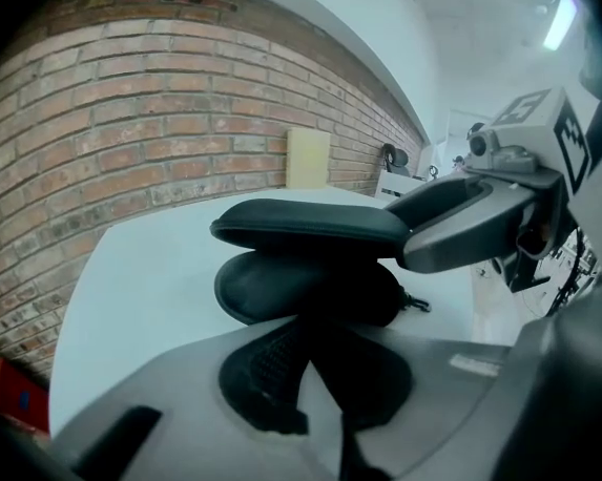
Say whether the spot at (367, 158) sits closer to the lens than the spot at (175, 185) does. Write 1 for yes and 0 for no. 0
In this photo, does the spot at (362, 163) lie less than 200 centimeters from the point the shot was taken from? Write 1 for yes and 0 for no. 1
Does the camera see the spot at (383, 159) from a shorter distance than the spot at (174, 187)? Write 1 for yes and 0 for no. 0
